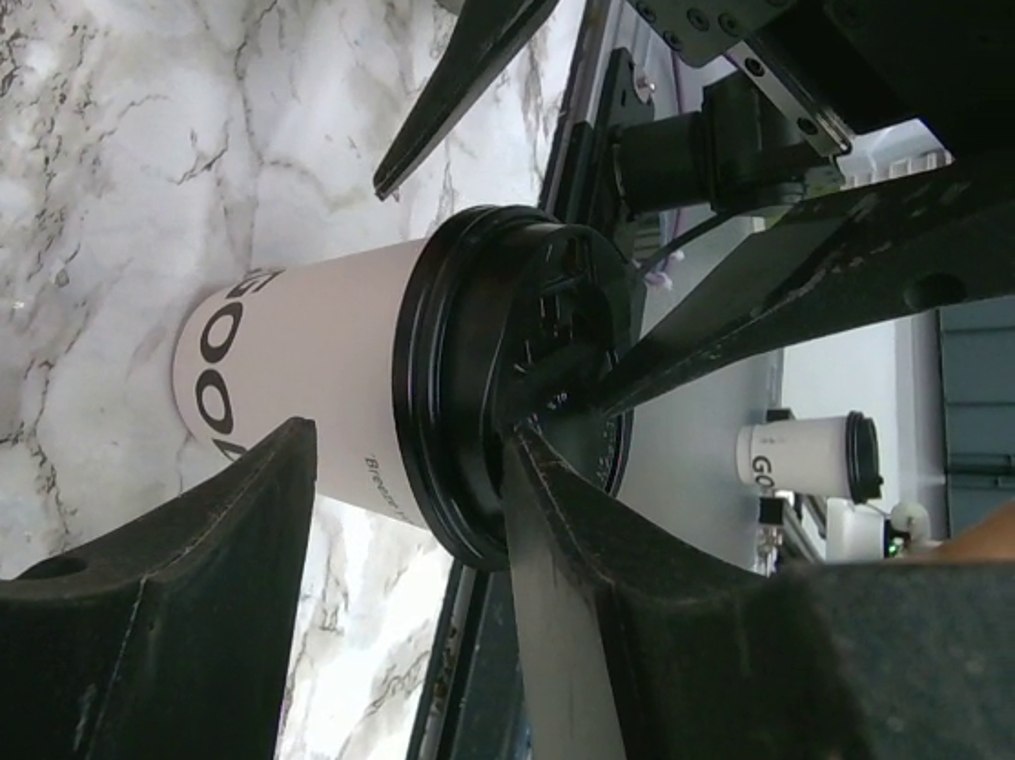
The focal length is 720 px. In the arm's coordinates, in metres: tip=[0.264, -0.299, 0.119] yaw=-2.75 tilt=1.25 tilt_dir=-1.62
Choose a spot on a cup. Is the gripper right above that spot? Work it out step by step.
Cup: pixel (401, 347)
Spot straight below the gripper: (406, 437)
Gap right in the picture ≈ -0.003 m
Gap up in the picture ≈ 0.020 m
Picture right, in the arm's axes = (cos(yaw), sin(yaw)) = (cos(-2.75), sin(-2.75)) = (-0.924, -0.382)
Picture up, in the arm's axes = (-sin(yaw), cos(yaw)) = (0.382, -0.924)
Move = gap right × picture right + gap up × picture up = -0.003 × (-0.924, -0.382) + 0.020 × (0.382, -0.924) = (0.010, -0.017) m
Target = tip + move = (0.264, -0.299) + (0.010, -0.017) = (0.274, -0.316) m
Length of the move = √(0.010² + (-0.017)²) = 0.01972 m
Lined up (within 0.02 m)? 0.01972 < 0.02, so yes
